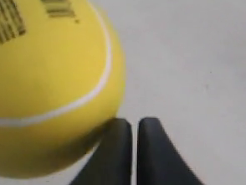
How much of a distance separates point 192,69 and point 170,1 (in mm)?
162

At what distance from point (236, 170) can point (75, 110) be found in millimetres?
251

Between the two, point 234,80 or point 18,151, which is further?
point 234,80

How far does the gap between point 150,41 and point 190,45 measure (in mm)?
51

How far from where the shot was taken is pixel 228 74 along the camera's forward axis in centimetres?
42.0

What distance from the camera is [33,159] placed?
0.110m

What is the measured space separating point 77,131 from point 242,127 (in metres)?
0.278

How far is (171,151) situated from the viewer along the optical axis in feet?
0.314

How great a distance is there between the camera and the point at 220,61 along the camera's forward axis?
439mm

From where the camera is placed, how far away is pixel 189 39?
0.482 meters

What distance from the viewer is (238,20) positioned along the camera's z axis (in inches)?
19.43

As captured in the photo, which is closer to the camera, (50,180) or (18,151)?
(18,151)

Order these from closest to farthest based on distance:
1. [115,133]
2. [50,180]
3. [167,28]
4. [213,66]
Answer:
[115,133] → [50,180] → [213,66] → [167,28]

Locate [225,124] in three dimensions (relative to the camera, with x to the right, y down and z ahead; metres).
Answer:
(0.091, 0.028, 0.370)

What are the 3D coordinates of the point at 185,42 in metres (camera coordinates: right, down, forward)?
(0.073, -0.059, 0.479)

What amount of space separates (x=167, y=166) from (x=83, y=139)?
30mm

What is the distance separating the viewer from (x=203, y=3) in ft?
1.777

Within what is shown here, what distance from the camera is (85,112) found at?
111mm

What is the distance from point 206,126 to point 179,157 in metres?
0.286

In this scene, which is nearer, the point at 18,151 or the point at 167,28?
the point at 18,151

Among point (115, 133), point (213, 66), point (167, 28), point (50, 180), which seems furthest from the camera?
point (167, 28)

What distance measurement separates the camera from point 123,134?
0.105m

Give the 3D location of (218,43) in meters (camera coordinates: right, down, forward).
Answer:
(0.109, -0.055, 0.464)
